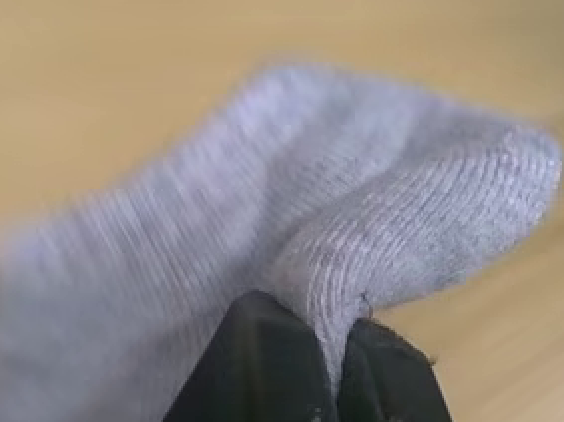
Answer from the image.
**Given the soft light grey knit sock at [246, 267] and the spot at pixel [264, 88], return the one farther from the camera. Answer in a sentence.**
The farther one is the spot at pixel [264, 88].

**In the actual world, the soft light grey knit sock at [246, 267] is how far from the spot at pixel [513, 192]? Tell me briefly.**
Estimated: 3.8 cm.

**What's the depth to the spot at pixel [389, 385]? Tell me briefly.**
Approximately 7.4 cm.

